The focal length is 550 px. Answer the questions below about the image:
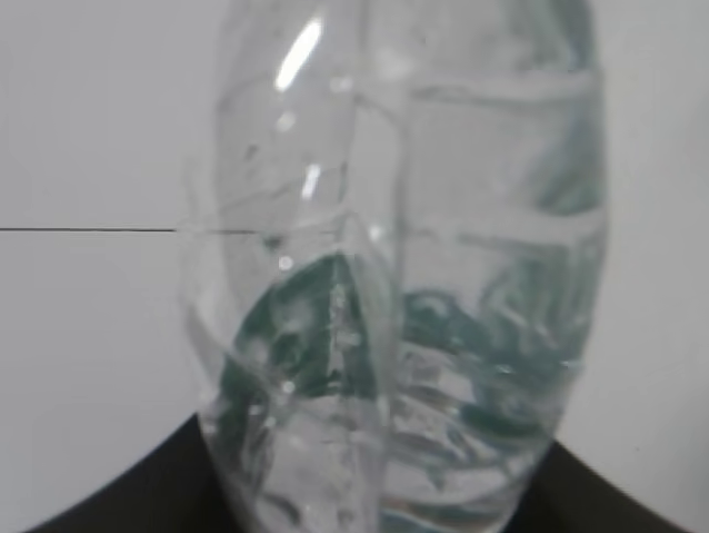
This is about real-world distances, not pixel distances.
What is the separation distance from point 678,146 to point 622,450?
0.167 metres

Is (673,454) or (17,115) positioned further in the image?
(17,115)

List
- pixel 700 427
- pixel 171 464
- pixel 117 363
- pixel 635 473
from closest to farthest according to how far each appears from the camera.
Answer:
pixel 171 464
pixel 700 427
pixel 635 473
pixel 117 363

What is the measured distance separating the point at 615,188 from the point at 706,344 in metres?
0.109

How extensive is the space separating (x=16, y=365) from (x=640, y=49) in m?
0.410

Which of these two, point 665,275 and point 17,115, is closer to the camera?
point 665,275

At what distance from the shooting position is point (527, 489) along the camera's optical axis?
78 mm

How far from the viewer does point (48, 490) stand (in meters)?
0.347

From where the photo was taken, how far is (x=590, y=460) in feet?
1.127

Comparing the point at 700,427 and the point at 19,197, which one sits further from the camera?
the point at 19,197

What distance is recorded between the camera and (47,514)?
1.103 ft

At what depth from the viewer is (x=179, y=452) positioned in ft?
0.274

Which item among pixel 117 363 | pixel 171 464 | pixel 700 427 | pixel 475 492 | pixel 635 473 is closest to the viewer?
pixel 171 464

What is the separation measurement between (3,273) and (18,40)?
0.143 m

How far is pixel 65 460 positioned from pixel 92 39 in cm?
26.1

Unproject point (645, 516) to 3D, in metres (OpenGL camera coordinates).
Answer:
(0.037, -0.032, -0.071)

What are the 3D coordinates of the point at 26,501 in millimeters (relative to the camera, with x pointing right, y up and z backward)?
(-202, -144, -343)

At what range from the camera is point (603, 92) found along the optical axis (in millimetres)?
335

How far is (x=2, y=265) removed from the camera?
13.43 inches

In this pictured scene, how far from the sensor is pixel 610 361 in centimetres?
32.4

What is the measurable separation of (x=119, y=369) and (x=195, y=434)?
11.30 inches

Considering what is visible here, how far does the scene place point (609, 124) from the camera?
32.9 cm

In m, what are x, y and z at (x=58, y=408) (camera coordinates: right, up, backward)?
(-0.184, -0.088, -0.346)
